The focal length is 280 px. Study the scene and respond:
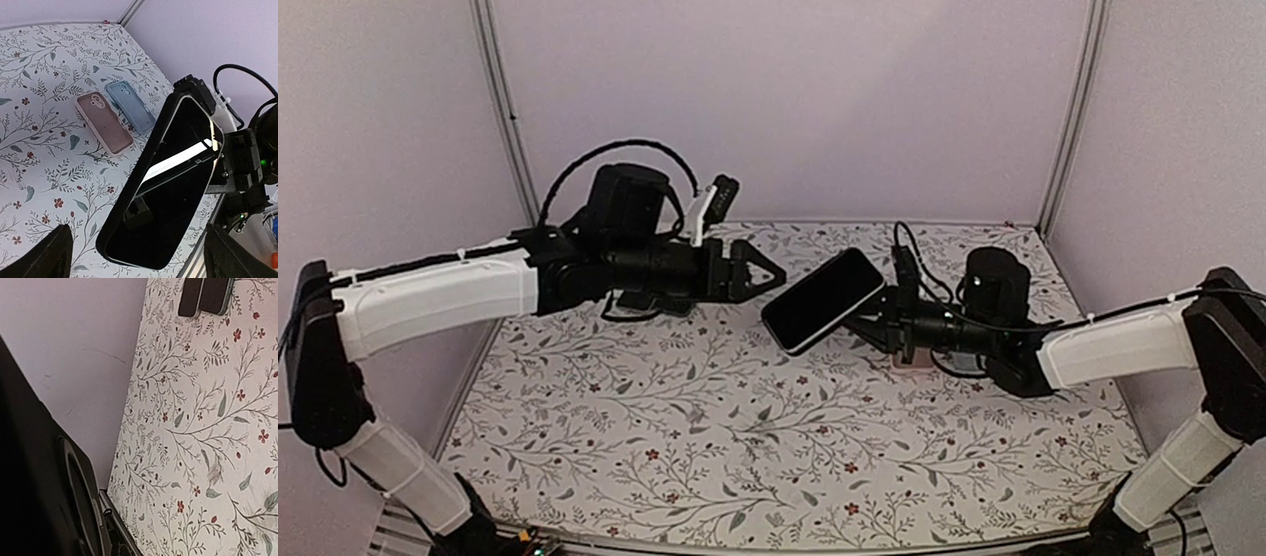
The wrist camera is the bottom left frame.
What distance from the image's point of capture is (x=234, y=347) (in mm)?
343

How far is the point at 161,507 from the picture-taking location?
453 mm

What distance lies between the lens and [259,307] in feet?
0.986

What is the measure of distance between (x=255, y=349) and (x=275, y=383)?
0.176ft

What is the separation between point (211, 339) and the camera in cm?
39.4

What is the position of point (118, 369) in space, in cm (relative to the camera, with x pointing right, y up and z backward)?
(-5.4, 12.7, -76.3)

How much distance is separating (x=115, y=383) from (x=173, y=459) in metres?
0.375

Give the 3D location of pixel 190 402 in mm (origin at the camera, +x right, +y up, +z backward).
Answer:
(78, 22, -430)

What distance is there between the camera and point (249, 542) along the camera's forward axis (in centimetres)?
26.5

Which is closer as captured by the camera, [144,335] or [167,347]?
[167,347]

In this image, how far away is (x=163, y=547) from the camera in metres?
0.420

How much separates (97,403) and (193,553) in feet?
1.644

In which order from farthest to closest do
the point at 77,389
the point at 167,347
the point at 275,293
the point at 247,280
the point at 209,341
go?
1. the point at 77,389
2. the point at 167,347
3. the point at 209,341
4. the point at 247,280
5. the point at 275,293

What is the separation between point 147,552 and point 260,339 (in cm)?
38.1

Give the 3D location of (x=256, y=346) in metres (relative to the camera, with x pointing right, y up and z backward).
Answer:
(0.138, 0.080, -0.304)

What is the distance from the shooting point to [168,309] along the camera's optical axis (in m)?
0.542

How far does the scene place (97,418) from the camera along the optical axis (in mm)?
763

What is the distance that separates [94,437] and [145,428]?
0.234 metres

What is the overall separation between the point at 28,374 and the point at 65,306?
0.202 meters

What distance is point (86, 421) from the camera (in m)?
0.753

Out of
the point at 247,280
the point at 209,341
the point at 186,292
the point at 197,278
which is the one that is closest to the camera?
the point at 247,280

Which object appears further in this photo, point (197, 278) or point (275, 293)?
point (197, 278)

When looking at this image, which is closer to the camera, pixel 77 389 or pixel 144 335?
pixel 144 335
